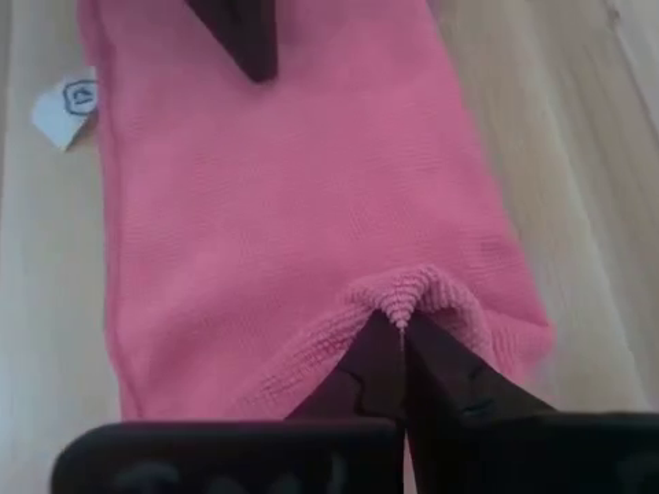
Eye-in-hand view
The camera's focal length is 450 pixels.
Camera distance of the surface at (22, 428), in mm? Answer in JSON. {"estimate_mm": 160}
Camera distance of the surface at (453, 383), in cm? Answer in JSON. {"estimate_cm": 7}
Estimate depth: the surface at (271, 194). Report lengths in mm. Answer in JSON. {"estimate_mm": 165}
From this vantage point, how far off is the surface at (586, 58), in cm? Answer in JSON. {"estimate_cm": 17}
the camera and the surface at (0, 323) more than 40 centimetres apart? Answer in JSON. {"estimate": false}
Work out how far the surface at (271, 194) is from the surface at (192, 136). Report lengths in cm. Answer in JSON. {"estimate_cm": 4}
